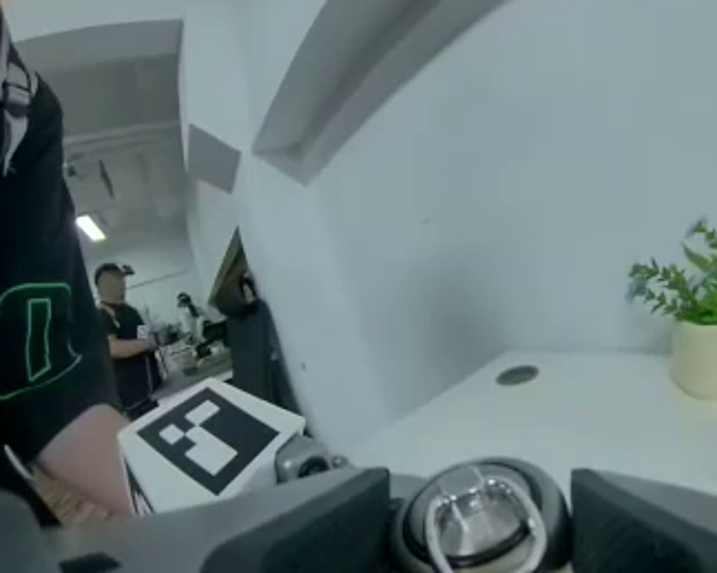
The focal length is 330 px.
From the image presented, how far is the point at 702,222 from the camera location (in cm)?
20.9

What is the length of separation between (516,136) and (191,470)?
53.3cm

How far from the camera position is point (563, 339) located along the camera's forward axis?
455mm

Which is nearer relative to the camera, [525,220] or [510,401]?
[510,401]

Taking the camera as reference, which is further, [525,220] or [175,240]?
[175,240]

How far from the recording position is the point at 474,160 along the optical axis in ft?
1.743

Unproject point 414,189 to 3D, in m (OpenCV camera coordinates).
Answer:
(0.112, -0.207, 0.692)

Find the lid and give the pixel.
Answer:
[476,536]

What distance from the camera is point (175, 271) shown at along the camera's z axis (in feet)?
15.206

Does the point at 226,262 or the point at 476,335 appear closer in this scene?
the point at 476,335

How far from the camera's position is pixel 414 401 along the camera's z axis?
3.099ft

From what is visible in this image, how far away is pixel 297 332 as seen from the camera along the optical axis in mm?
1160

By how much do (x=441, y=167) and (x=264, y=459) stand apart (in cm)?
58.5

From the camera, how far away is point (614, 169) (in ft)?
1.070

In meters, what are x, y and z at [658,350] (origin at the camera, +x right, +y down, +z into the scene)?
(0.385, 0.085, 0.313)

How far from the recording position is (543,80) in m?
0.381

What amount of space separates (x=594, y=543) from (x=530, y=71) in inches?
21.44

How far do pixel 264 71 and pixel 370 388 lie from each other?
105.7 cm
